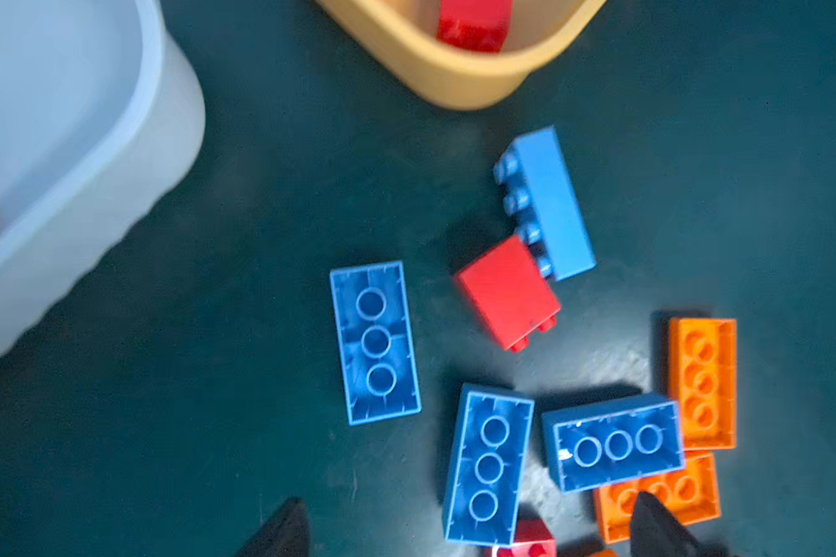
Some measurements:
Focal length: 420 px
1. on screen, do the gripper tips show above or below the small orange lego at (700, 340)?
below
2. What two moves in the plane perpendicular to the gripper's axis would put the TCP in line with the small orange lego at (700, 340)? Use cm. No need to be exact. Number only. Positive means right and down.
(12, 5)
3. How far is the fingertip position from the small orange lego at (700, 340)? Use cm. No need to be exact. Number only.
18
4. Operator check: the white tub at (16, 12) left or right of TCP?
left
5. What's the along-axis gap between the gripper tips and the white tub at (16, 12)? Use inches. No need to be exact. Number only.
6
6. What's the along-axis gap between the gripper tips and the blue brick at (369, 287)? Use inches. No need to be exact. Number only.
4
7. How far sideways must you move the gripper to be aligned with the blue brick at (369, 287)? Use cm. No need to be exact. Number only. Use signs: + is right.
-4
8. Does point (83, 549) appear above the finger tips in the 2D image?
no
